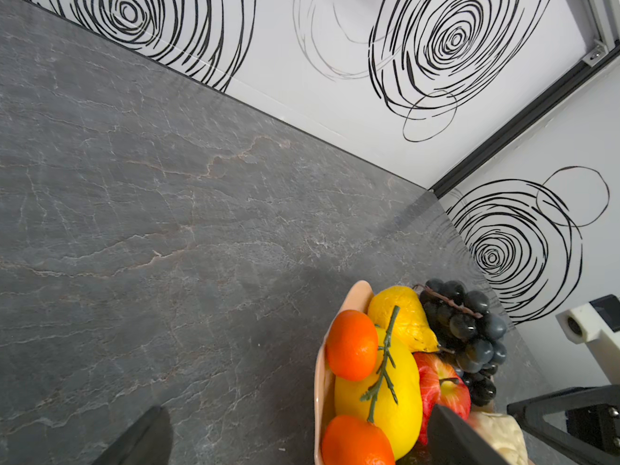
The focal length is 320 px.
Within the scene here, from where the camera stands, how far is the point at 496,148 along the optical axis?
77.4 cm

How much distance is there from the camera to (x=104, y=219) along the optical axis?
236 millimetres

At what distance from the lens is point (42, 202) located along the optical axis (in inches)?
8.44

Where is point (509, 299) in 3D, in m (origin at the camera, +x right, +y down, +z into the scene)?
(0.449, 0.143, 0.720)

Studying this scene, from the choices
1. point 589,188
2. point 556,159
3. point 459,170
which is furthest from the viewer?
point 459,170

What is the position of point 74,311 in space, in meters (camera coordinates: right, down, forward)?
(-0.146, 0.046, 0.190)

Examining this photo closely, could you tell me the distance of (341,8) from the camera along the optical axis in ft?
1.518

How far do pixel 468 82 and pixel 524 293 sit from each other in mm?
437

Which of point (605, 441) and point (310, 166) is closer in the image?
point (605, 441)

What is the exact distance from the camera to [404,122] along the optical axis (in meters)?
0.660

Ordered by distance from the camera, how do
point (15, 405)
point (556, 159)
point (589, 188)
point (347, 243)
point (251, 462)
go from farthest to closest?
point (556, 159) → point (589, 188) → point (347, 243) → point (251, 462) → point (15, 405)

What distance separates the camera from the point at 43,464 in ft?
0.482

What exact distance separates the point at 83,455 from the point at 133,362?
4.9cm

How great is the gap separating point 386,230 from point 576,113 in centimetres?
52.0

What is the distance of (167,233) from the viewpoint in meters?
0.264

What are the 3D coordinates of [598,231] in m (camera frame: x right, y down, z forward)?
(0.562, -0.002, 0.629)

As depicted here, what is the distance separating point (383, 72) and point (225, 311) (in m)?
0.486

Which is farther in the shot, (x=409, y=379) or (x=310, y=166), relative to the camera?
(x=310, y=166)

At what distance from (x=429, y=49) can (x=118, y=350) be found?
1.993ft

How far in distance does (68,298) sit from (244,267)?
0.136 metres

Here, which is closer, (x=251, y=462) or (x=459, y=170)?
(x=251, y=462)

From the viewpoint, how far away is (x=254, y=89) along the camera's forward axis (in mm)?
508

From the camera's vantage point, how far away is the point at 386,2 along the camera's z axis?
476mm
